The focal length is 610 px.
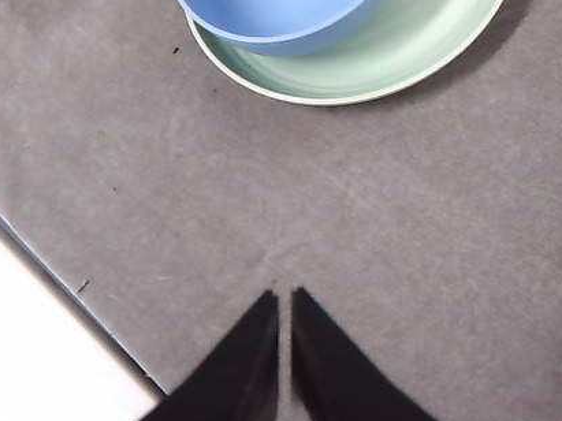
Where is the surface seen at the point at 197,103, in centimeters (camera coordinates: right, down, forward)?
(-5.2, -6.7, 38.2)

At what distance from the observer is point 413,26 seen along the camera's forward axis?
1.162ft

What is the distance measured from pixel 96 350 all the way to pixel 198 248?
7.9 centimetres

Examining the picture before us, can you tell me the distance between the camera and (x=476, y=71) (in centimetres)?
34.2

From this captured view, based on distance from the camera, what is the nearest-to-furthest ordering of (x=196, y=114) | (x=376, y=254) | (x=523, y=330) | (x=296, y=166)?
(x=523, y=330)
(x=376, y=254)
(x=296, y=166)
(x=196, y=114)

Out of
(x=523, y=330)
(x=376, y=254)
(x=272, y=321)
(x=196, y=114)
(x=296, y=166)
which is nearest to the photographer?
(x=272, y=321)

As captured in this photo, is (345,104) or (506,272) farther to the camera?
(345,104)

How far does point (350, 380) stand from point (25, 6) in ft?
1.431

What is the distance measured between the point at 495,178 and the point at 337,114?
0.312ft

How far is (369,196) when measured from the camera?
0.337 m

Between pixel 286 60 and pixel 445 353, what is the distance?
189 millimetres

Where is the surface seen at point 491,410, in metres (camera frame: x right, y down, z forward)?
(0.098, 0.093, 0.296)

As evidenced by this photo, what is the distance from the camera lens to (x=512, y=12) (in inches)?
13.67

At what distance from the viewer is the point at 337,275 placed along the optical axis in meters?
0.330

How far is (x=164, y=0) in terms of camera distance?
0.411 meters

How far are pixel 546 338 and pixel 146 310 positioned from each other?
0.680 feet

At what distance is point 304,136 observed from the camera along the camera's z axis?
358 millimetres

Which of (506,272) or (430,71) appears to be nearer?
(506,272)

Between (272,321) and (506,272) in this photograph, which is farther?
(506,272)

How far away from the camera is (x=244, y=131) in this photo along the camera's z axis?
36.8 cm

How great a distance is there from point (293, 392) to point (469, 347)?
9.0cm

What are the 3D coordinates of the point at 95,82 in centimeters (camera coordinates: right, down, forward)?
(-12.3, -8.5, 40.4)

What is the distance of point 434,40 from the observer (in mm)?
348
